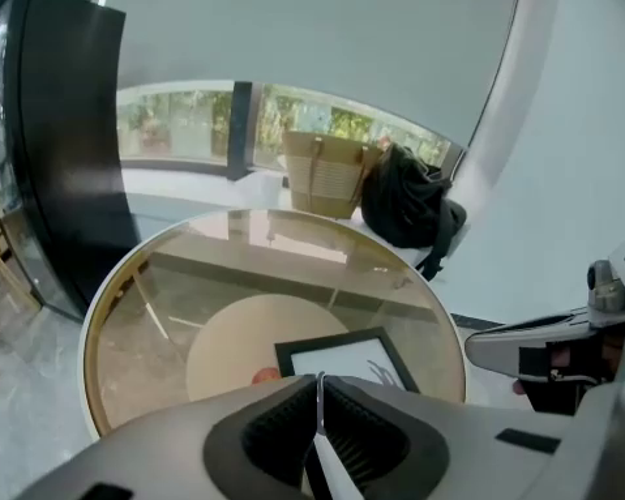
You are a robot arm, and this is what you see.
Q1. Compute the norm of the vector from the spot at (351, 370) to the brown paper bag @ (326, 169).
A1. approx. 582 mm

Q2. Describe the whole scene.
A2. A gripper reaches over a round, glossy table with a dark-framed, pale rectangular item on it. Behind the table, a tan bag and a black bag sit by a window with a lowered grey shade, and greenery is visible outside. Part of another gripper-like device shows at the right.

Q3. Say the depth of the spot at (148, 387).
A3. approx. 392 mm

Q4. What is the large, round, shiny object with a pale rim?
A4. It is a table with a reflective top.

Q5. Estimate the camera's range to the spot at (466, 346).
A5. approx. 128 mm

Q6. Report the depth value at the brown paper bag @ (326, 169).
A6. approx. 618 mm

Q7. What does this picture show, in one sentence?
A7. It shows a gripper's view of a round reflective table holding a framed item, with bags resting by a partly shaded window.

